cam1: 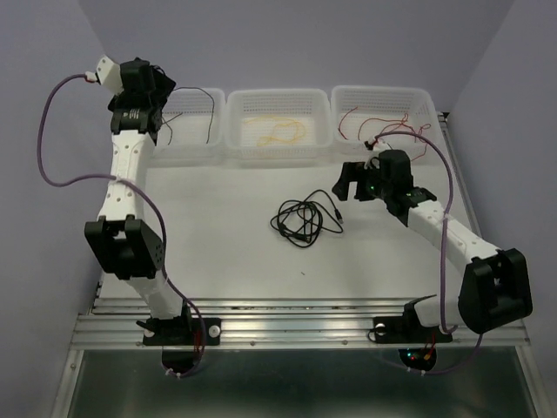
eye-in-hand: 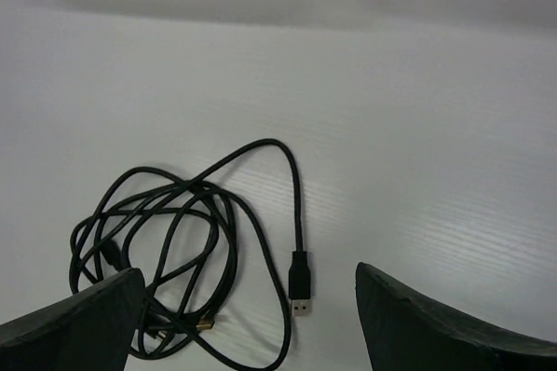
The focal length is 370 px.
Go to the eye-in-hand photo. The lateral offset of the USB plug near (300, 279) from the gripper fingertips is 3.5cm to the right.
